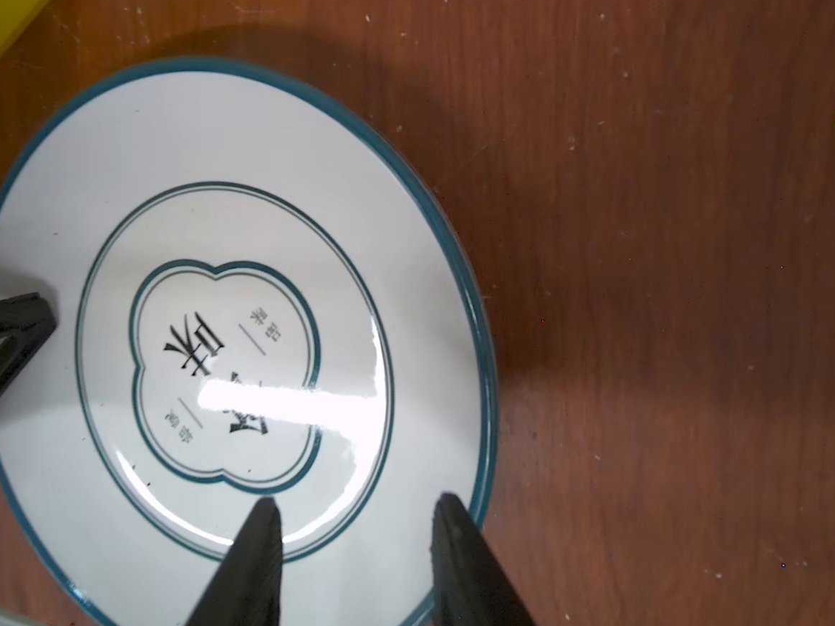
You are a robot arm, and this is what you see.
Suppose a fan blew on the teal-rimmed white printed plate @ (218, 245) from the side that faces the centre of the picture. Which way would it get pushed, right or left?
left
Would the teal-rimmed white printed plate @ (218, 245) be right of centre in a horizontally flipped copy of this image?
yes
